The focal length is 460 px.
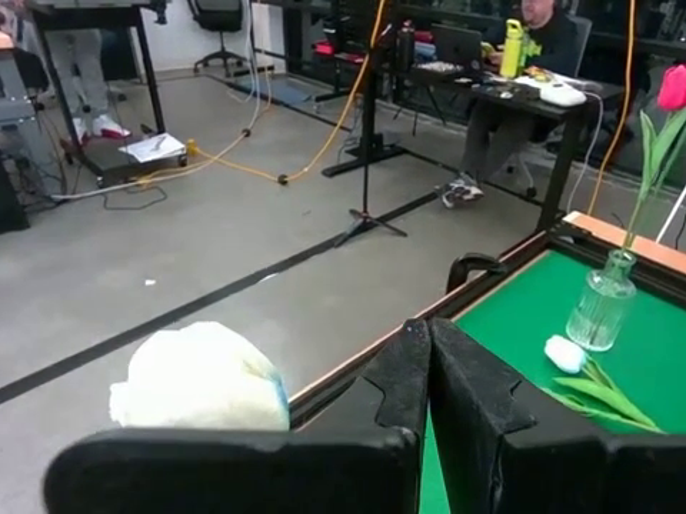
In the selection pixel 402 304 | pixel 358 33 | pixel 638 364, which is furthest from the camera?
pixel 358 33

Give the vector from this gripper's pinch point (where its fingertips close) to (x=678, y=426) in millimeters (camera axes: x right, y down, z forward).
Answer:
(340, 162, 352)

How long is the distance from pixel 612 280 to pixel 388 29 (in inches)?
77.80

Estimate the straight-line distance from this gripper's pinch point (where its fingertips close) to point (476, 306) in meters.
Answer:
0.551

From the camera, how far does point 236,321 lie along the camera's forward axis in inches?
72.42

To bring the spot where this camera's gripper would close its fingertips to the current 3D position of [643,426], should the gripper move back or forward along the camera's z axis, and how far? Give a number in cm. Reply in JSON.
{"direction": "forward", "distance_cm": 34.3}

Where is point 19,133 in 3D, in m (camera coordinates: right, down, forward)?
(-1.623, -0.622, 2.465)

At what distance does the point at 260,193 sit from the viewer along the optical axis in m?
2.764

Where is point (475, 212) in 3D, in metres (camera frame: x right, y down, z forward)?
(0.758, -0.258, 2.592)

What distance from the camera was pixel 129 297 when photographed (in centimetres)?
197.0

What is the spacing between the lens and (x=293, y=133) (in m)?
3.597

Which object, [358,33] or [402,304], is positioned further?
[358,33]

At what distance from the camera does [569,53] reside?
2.469m

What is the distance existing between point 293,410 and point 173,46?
5.171 meters

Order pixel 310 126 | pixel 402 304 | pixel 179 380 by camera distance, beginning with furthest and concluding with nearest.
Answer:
pixel 310 126, pixel 402 304, pixel 179 380

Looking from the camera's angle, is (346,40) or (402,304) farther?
(346,40)

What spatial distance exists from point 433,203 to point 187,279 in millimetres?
1405

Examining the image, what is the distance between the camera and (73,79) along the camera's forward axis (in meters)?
2.871

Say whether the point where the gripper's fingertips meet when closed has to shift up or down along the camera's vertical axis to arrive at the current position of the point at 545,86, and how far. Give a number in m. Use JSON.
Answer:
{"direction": "up", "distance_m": 0.786}

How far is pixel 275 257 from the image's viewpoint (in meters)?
2.212

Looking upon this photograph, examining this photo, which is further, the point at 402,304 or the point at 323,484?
the point at 402,304

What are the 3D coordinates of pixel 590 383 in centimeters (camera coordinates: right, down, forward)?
(28.0, 14.3, 49.6)

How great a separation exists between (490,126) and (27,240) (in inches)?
96.00

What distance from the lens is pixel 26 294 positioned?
77.91 inches

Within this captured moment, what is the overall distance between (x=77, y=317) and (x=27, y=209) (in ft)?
3.340

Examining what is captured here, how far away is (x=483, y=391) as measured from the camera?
6.9cm

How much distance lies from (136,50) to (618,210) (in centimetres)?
388.8
